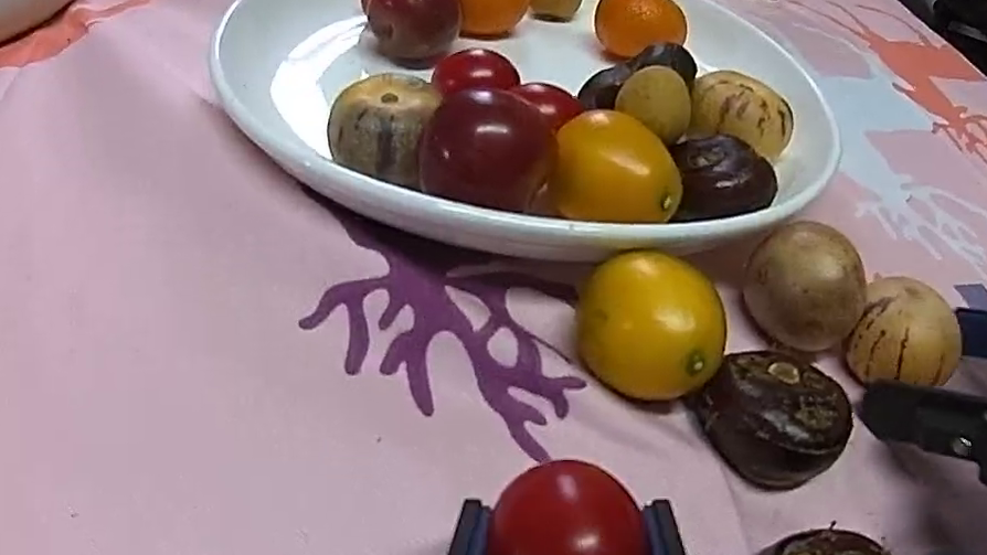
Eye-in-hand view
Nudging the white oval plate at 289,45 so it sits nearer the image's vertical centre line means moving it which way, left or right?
right

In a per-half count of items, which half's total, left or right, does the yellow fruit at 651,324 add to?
right

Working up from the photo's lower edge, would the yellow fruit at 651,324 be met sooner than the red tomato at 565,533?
no

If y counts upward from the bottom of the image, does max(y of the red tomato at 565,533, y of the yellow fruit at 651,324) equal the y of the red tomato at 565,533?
no

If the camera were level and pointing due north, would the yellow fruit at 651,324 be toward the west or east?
east

